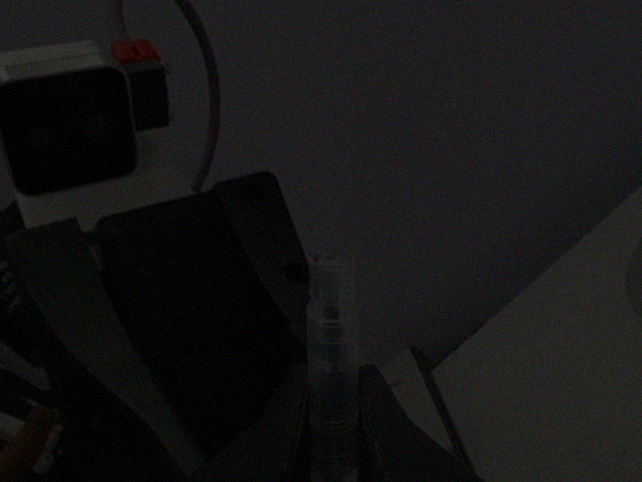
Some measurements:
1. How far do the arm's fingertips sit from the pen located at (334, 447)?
Close to 0.9 inches.
